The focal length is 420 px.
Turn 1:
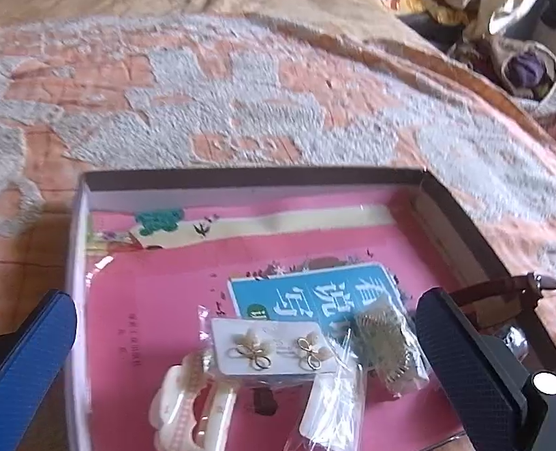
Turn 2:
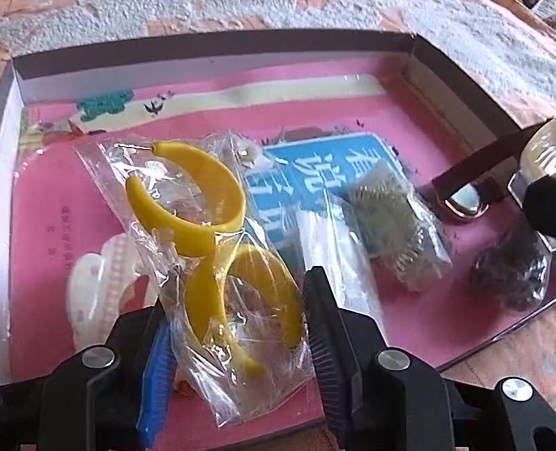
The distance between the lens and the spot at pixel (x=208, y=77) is 0.263 metres.
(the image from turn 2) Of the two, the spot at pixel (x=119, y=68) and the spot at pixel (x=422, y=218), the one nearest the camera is the spot at pixel (x=422, y=218).
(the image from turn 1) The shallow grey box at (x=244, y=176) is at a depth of 0.321 metres.
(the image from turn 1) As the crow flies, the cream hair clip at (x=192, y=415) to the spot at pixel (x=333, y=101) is 0.435 metres.
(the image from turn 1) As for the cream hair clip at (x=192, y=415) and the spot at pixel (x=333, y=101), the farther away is the spot at pixel (x=333, y=101).
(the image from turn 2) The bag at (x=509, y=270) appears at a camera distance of 0.176 metres.
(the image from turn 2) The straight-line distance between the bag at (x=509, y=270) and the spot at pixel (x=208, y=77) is 0.215 metres.
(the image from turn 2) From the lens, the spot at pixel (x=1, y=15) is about 0.296 metres away.
